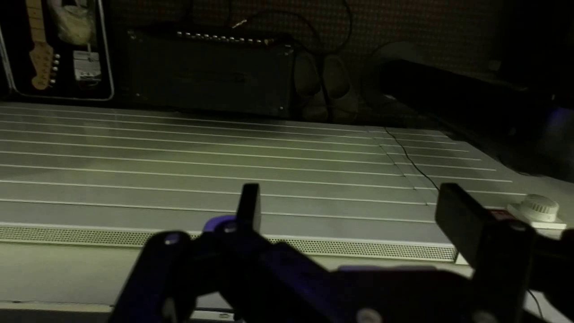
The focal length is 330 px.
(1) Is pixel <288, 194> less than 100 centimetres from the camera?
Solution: yes
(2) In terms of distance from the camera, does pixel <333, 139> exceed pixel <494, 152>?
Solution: yes
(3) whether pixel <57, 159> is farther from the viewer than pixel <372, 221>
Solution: yes
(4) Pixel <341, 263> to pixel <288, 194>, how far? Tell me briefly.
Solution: Straight-line distance, pixel <341, 263> to pixel <288, 194>: 20.5 centimetres.
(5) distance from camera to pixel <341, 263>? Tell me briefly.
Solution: The depth of pixel <341, 263> is 60.9 centimetres.
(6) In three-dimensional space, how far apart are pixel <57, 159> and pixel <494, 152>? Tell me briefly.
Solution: The actual distance between pixel <57, 159> and pixel <494, 152> is close to 101.7 centimetres.
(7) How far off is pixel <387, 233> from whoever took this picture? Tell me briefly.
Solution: Looking through the camera, pixel <387, 233> is about 63.9 centimetres away.
